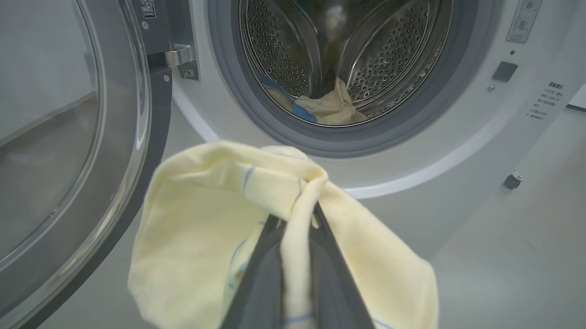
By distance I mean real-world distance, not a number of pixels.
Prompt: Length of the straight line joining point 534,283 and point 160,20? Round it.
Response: 1.06 metres

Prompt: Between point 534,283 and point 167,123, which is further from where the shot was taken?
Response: point 534,283

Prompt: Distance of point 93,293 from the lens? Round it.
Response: 0.41 metres

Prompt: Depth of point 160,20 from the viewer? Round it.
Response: 0.23 metres

